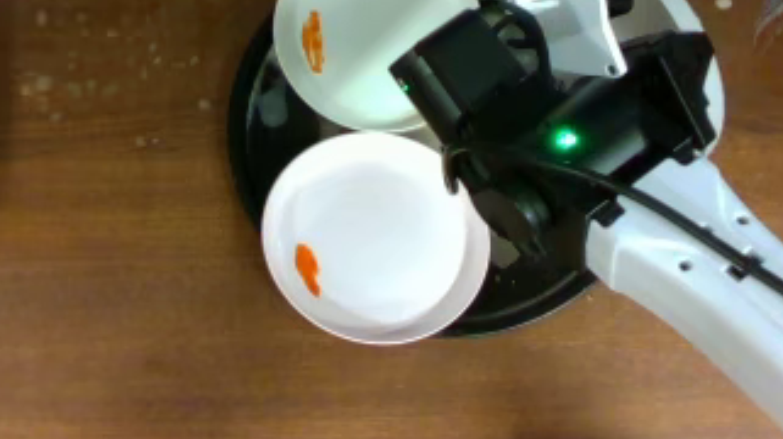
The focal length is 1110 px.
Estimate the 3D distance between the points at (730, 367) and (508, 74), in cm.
18.2
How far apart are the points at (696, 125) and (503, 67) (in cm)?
12.4
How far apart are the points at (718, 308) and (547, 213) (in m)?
0.089
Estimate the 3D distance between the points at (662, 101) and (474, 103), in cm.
12.6
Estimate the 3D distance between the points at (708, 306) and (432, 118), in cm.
19.1
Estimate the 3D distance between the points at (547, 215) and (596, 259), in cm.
3.0
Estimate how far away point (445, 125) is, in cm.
61.1
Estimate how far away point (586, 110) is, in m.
0.534
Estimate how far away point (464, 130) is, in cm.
60.3
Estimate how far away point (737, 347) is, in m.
0.467
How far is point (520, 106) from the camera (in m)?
0.585
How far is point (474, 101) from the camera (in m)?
0.582
